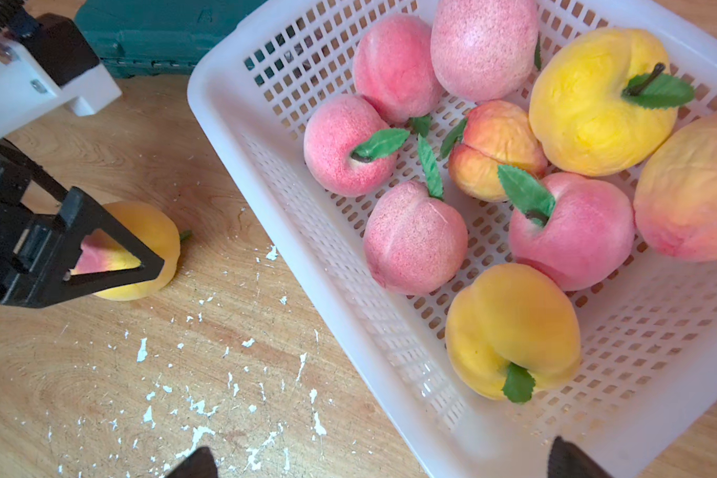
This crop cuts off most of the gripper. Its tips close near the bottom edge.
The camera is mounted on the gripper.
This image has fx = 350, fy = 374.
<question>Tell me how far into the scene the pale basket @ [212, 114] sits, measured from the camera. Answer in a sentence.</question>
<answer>The range from the camera to the pale basket @ [212, 114] is 0.251 m.</answer>
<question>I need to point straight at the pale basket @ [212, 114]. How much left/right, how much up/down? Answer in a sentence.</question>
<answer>Lining up the fingers on the pale basket @ [212, 114] means moving them 0.125 m left and 0.064 m up.</answer>
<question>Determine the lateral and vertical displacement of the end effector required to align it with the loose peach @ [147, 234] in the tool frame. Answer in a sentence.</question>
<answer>To center the loose peach @ [147, 234] on the tool axis, the gripper moves 0.194 m left and 0.021 m down.</answer>
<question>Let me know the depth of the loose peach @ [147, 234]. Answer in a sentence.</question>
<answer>The camera depth at the loose peach @ [147, 234] is 0.287 m.</answer>
